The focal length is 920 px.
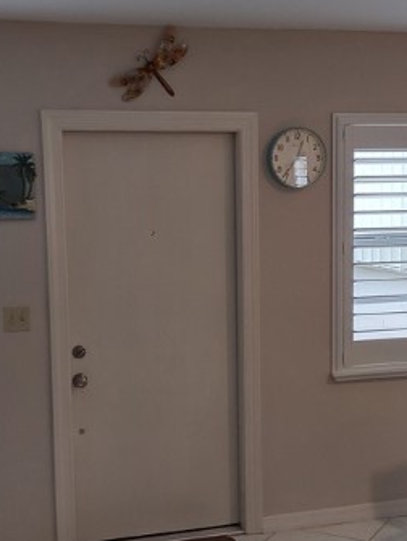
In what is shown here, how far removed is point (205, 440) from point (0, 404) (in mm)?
1011

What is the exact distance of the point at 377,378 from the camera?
458cm

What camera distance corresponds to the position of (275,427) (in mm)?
4466

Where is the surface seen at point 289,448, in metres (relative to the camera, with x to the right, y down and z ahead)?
(0.43, 0.88, 4.50)

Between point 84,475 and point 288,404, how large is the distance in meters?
1.04

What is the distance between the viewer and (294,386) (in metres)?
4.48

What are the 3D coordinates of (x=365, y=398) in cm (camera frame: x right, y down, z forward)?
(81, 64, 458)

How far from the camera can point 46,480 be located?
416 cm

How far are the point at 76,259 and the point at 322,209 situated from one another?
1.21 meters

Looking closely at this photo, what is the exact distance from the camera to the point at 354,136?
446 cm

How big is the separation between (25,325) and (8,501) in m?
0.80

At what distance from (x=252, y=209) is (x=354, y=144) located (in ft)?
1.99

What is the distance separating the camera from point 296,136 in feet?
14.3

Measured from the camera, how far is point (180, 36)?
420 centimetres

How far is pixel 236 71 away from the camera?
4297 millimetres

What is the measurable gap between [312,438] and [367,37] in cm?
197

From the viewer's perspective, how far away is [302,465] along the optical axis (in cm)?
452

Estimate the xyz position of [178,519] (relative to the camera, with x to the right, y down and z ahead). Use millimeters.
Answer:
(-122, 1217, 4452)
